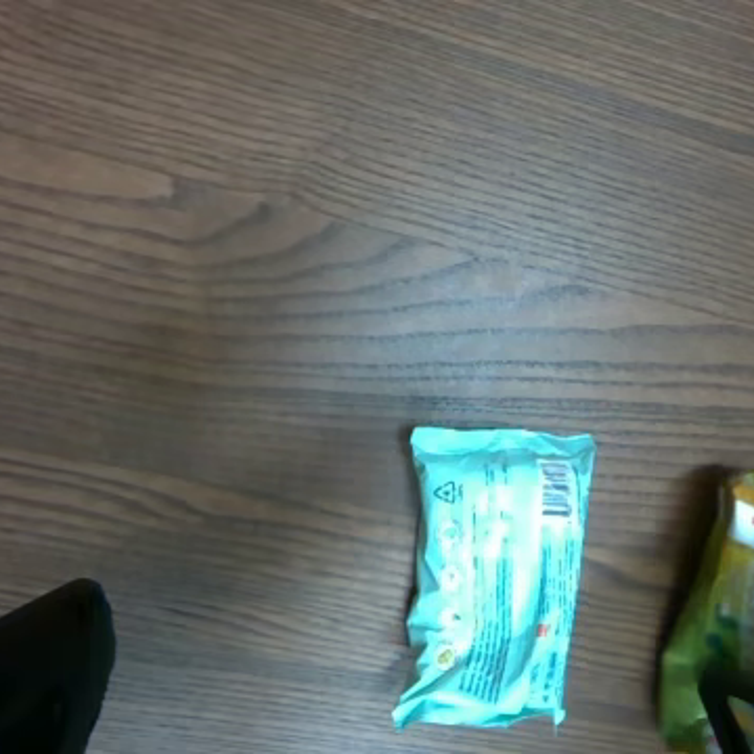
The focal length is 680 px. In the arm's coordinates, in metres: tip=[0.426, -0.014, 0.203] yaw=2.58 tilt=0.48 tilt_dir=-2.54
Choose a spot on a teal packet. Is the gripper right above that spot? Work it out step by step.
Teal packet: pixel (503, 478)
Where the gripper would land: (359, 448)
Offset right in the image ≈ 0.060 m
Offset up in the image ≈ -0.011 m
Image right, in the arm's axes = (cos(yaw), sin(yaw)) = (cos(2.58), sin(2.58)) = (-0.846, 0.533)
Image up, in the arm's axes = (-sin(yaw), cos(yaw)) = (-0.533, -0.846)
Move = offset right * image right + offset up * image up = 0.060 * (-0.846, 0.533) + (-0.011) * (-0.533, -0.846) = (-0.045, 0.041) m
Target = tip + move = (0.426, -0.014) + (-0.045, 0.041) = (0.381, 0.027) m
Distance to move = sqrt((-0.045)^2 + 0.041^2) = 0.061 m
Lined up (within 0.02 m)? 0.061 >= 0.02, so no
